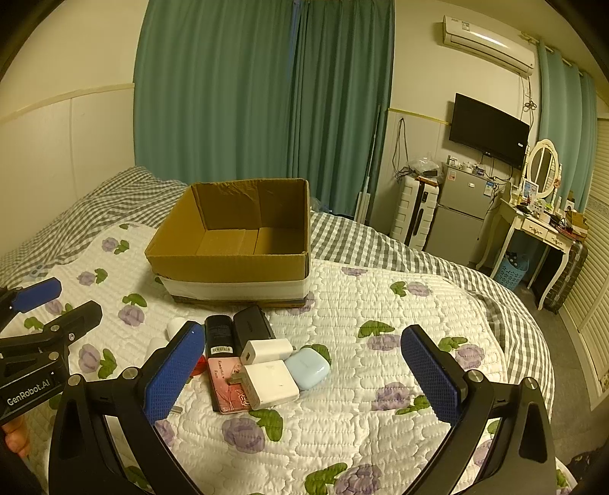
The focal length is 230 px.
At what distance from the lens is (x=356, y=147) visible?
6.425 ft

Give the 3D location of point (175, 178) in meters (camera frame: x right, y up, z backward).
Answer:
(-0.759, 0.456, -1.180)

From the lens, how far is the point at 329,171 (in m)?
2.144

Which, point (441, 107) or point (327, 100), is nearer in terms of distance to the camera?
point (441, 107)

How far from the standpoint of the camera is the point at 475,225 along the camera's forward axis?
4.547 ft

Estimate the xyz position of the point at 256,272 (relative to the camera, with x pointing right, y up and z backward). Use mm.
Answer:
(-56, -19, -272)

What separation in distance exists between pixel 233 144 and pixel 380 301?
60.33 inches

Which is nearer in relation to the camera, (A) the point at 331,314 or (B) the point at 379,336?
(B) the point at 379,336

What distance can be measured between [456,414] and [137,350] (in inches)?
13.47

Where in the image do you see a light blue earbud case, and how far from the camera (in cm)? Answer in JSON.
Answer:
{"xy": [306, 368], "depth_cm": 24.6}

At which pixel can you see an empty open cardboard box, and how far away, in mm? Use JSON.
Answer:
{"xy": [232, 263], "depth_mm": 261}

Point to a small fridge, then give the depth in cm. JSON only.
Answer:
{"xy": [457, 221], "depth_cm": 143.6}

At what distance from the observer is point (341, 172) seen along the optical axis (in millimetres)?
2075

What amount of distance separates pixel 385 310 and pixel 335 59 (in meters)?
2.277

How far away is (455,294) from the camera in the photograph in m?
0.327

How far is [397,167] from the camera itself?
1.822 m

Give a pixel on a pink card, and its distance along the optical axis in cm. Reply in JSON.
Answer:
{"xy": [227, 390], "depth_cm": 21.2}

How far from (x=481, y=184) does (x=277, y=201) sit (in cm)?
158.8

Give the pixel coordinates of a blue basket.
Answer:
(512, 269)

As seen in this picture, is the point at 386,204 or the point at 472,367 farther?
the point at 386,204

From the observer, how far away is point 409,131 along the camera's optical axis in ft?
5.345

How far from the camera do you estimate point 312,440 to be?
0.586 ft

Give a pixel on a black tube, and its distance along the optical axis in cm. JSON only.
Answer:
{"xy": [219, 333], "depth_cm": 28.9}
